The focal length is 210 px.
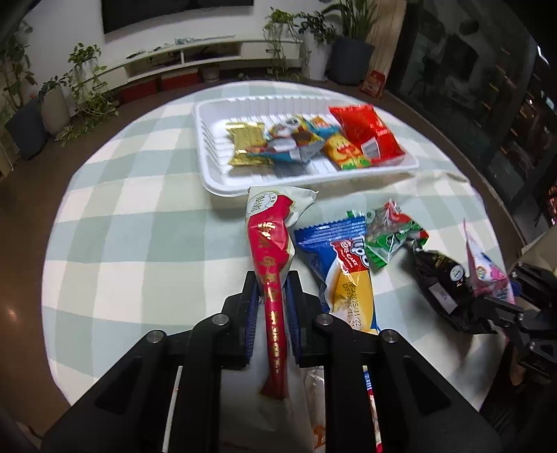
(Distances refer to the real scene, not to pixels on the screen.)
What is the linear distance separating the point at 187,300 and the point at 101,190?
0.185 m

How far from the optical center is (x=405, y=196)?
23.0cm

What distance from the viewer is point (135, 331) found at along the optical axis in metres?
0.128

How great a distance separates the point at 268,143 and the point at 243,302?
16.2 cm

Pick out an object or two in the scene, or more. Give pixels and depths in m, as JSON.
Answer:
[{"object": "checked tablecloth", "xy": [139, 244], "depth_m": 0.170}, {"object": "green packet", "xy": [390, 237], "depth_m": 0.176}, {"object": "blue cartoon packet", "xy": [296, 141], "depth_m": 0.194}, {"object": "black packet", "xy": [442, 279], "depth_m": 0.144}, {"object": "gold packet", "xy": [248, 143], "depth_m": 0.225}, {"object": "white tray", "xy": [216, 181], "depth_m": 0.174}]

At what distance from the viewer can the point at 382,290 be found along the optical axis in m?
0.162

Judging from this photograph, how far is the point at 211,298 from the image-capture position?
0.503 feet

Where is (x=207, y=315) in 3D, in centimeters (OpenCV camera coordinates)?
(-4.8, 6.8, 14.5)

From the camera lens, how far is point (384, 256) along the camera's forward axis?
0.168 m

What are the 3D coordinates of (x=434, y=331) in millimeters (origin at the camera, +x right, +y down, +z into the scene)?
(151, 100, 138)

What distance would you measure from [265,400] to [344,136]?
0.320 meters

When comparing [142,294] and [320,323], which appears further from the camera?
[142,294]

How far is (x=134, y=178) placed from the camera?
216mm

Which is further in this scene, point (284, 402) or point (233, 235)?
point (233, 235)

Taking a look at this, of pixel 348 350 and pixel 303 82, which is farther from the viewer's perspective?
pixel 303 82

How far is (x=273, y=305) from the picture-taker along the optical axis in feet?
0.289

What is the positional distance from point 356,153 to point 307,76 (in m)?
1.960

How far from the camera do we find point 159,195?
204mm
